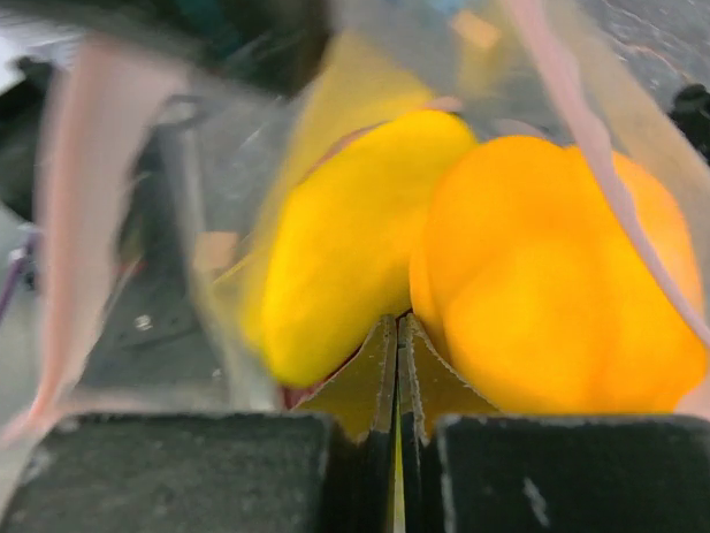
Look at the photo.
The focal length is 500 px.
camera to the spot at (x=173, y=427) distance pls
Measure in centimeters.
3.5 centimeters.
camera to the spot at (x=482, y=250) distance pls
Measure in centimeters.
13.4 centimeters.
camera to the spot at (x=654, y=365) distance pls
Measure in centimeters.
11.6 centimeters.
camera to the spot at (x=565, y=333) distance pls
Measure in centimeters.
11.9 centimeters.
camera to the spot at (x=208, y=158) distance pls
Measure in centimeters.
44.3 centimeters.
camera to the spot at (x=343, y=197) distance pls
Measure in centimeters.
16.1 centimeters.
